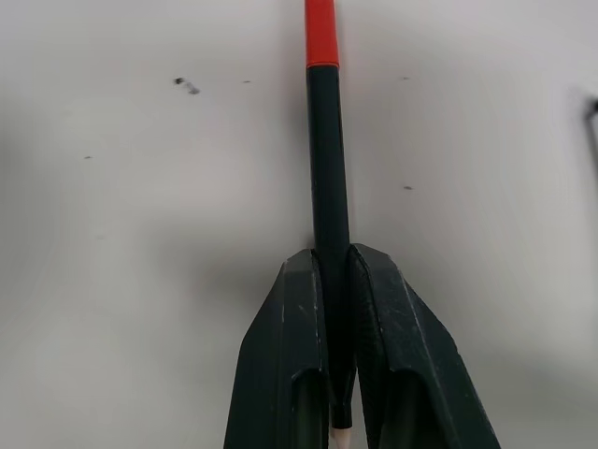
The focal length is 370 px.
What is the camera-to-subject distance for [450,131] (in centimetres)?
10.8

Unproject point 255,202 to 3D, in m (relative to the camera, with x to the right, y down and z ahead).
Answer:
(-0.013, -0.007, 0.108)

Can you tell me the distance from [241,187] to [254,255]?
2.1cm

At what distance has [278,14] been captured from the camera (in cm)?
11.5

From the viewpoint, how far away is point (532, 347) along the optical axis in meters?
0.098

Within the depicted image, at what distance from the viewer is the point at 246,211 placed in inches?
4.23

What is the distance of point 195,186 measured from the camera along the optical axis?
109 mm

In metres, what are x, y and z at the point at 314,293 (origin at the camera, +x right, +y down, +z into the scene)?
(0.003, 0.013, 0.073)

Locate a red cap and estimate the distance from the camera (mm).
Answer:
(321, 34), 100 mm

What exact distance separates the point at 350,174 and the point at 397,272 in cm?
3.9

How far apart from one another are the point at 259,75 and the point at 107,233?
0.066m

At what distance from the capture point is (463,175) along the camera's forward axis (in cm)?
10.7

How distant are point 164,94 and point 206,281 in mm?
59

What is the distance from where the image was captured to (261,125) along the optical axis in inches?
4.37

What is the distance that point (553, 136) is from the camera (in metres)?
0.108
